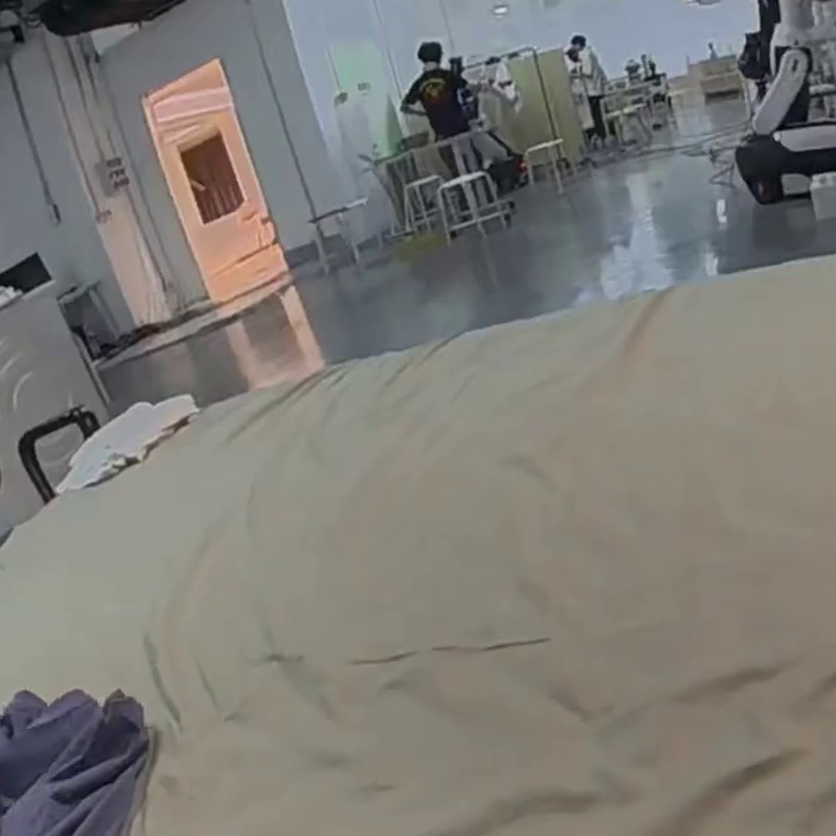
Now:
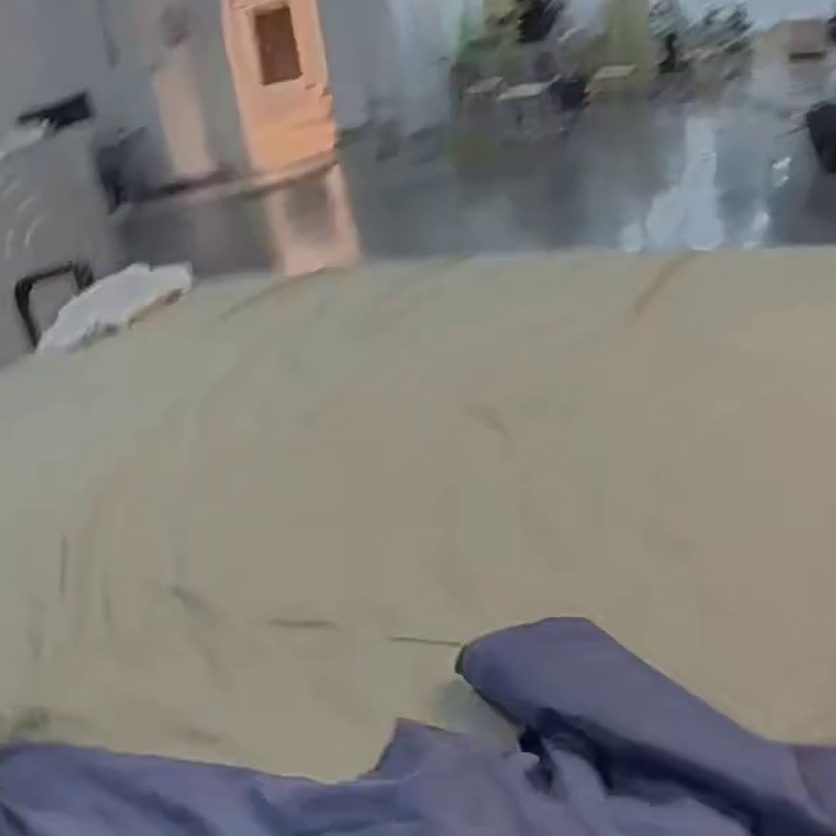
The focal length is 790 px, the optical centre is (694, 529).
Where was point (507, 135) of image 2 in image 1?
[453, 226]
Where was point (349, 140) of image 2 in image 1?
[298, 259]
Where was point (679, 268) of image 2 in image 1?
[657, 305]
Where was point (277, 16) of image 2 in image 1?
[208, 148]
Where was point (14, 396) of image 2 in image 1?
[50, 535]
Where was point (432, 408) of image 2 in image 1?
[466, 465]
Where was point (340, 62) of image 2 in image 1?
[276, 184]
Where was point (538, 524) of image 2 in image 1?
[589, 535]
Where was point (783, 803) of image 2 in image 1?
moved
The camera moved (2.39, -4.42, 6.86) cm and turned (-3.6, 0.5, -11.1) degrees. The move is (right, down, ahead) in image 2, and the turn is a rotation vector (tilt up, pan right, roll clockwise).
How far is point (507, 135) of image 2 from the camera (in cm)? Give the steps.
Match in image 1: (453, 226)
Lens distortion: too large to triangulate
Estimated depth ≈ 540.6 cm
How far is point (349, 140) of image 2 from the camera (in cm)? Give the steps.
Match in image 1: (298, 259)
Lens distortion: too large to triangulate
Estimated depth ≈ 615.0 cm
